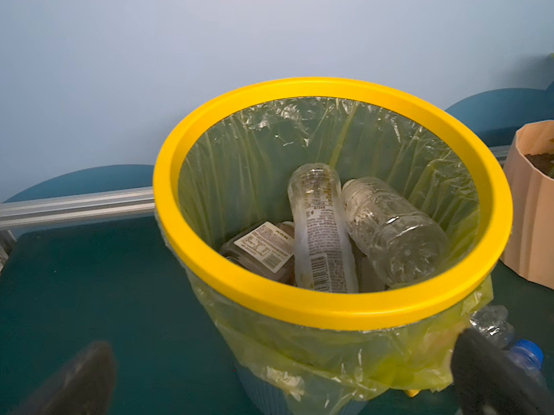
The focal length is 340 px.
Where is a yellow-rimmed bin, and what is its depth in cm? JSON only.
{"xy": [335, 347], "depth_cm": 19.1}
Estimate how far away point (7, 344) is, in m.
0.448
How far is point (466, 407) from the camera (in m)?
0.084
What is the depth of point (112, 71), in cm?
45.9
